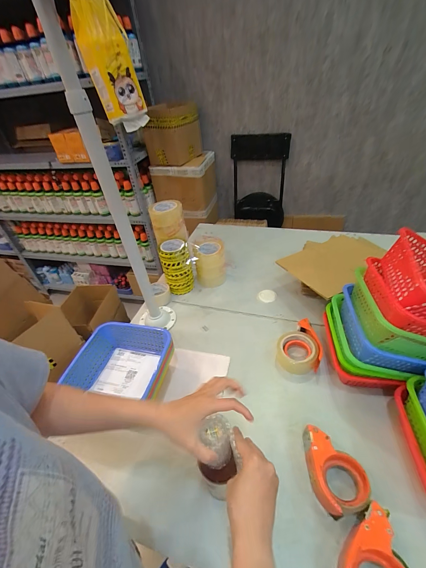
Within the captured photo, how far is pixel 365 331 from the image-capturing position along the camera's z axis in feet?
1.875

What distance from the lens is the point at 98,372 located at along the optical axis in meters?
0.690

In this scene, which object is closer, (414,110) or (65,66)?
(65,66)

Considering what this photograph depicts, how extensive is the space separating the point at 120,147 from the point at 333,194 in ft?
4.068

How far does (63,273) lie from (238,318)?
1787 mm

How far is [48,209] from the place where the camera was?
1.660 meters

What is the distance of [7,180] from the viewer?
159.2 cm

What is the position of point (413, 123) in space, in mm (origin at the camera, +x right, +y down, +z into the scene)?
(1035, -826, 1332)

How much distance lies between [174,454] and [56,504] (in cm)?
40.2

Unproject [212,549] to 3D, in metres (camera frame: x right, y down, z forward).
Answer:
(-0.001, 0.470, 0.452)

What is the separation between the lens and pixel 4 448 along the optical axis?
0.686 ft

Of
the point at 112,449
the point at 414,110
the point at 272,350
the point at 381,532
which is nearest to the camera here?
the point at 381,532

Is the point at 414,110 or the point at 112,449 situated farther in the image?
the point at 414,110

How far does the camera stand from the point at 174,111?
48.23 inches

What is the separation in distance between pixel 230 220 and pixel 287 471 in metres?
1.266

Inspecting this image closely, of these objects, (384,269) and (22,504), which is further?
(384,269)

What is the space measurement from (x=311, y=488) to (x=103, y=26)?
152.6 cm

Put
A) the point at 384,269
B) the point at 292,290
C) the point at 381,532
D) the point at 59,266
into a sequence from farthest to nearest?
the point at 59,266
the point at 292,290
the point at 384,269
the point at 381,532

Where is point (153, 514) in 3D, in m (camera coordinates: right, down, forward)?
(-0.116, 0.449, 0.497)

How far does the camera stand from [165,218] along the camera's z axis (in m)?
0.933

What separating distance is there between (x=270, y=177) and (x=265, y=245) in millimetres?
623

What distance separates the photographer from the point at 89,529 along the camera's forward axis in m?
0.263

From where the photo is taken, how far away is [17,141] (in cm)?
156.9
